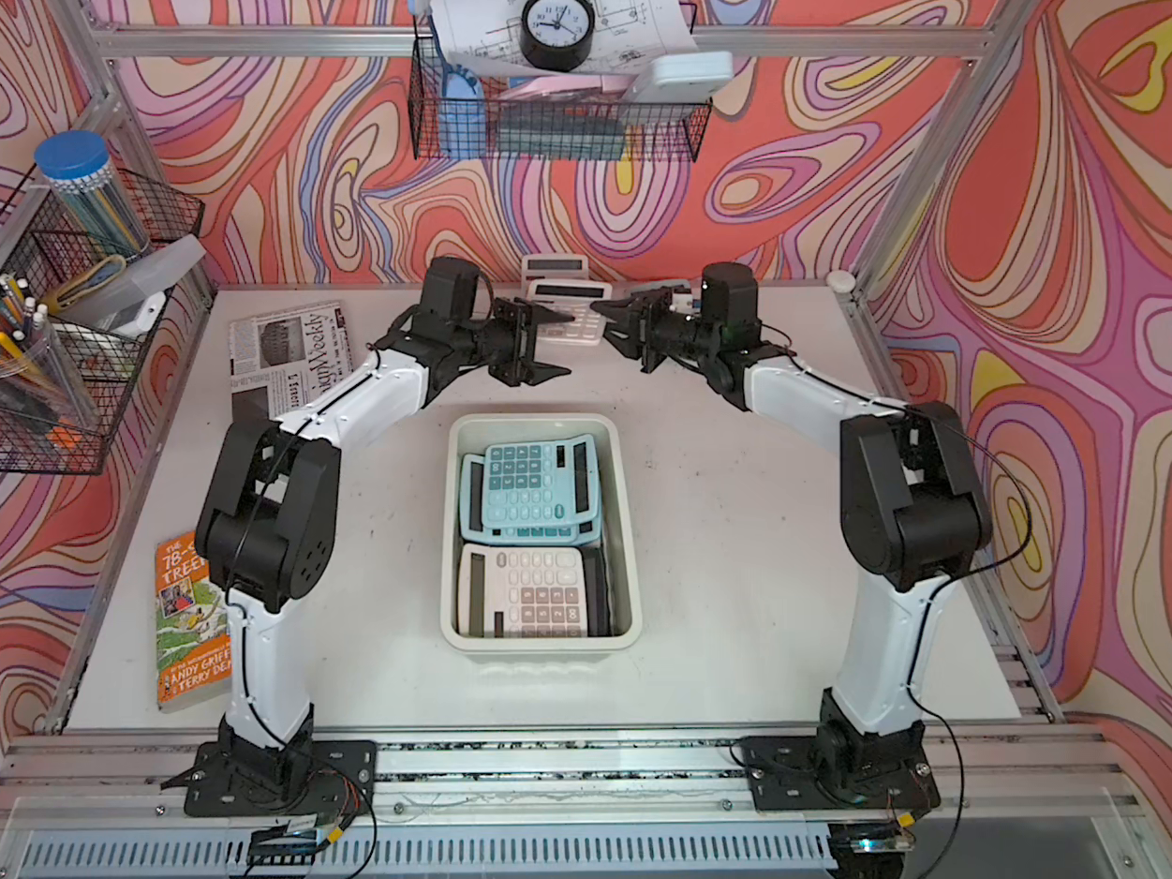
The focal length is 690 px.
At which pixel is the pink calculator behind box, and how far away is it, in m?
(503, 589), 0.798 m
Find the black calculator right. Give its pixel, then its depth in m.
(596, 572), 0.813 m
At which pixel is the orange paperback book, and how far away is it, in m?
(193, 662), 0.783 m
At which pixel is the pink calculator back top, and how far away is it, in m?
(535, 267), 1.220 m
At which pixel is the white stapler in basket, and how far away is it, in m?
(130, 307), 0.737 m
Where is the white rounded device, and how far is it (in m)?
(672, 72), 0.719 m
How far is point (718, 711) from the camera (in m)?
0.800
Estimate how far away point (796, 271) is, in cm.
125.4
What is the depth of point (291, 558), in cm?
51.8
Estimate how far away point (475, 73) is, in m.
0.811
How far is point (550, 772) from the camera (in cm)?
76.5
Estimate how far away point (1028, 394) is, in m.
0.866
